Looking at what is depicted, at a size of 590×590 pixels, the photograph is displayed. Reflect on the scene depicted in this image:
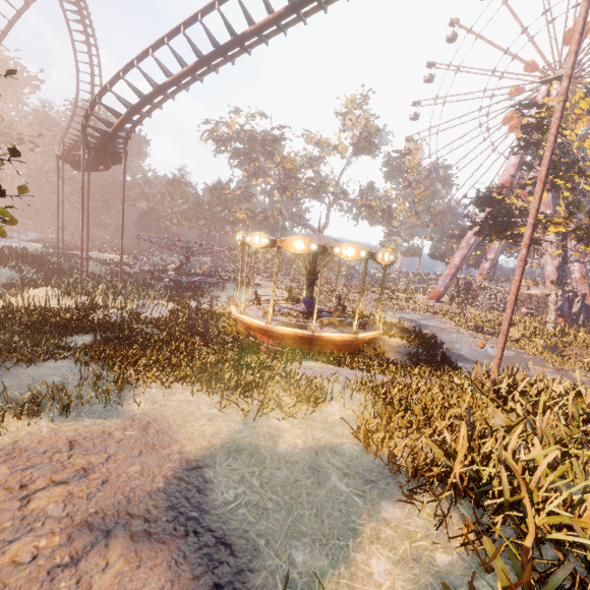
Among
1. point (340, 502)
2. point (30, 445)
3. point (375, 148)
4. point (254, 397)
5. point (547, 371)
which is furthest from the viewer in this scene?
point (375, 148)

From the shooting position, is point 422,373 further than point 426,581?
Yes

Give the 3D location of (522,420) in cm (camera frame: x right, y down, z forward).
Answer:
(447, 248, 630)

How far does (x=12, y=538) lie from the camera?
334cm

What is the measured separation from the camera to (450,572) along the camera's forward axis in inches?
141

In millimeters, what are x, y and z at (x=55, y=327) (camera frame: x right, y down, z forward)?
(-9197, 1261, 12473)

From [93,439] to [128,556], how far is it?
7.70 ft

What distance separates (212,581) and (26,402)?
4970 millimetres

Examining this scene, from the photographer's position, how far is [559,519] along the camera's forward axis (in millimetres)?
4069

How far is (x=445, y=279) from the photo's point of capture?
44.6 meters

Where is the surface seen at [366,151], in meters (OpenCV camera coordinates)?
(13.71, -27.27, 63.19)

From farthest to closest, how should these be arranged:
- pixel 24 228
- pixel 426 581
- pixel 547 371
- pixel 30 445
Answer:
pixel 24 228, pixel 547 371, pixel 30 445, pixel 426 581

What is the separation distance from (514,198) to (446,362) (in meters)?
17.4

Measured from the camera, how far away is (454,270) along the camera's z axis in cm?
4387

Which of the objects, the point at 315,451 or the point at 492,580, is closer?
the point at 492,580

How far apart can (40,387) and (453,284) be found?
4875 cm

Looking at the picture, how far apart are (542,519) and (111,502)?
562cm

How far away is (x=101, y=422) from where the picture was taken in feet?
18.3

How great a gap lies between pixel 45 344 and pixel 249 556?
8.81 meters

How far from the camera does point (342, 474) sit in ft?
16.5

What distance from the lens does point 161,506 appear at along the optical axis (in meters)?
4.00

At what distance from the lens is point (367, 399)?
8080mm

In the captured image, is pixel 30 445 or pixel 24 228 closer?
pixel 30 445
